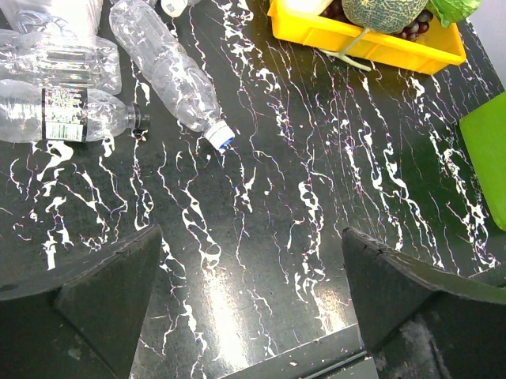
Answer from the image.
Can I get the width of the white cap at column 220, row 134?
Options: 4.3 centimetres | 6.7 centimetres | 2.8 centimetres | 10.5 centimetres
2.8 centimetres
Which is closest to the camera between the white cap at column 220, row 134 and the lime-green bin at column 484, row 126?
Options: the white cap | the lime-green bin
the white cap
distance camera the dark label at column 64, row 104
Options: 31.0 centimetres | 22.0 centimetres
31.0 centimetres
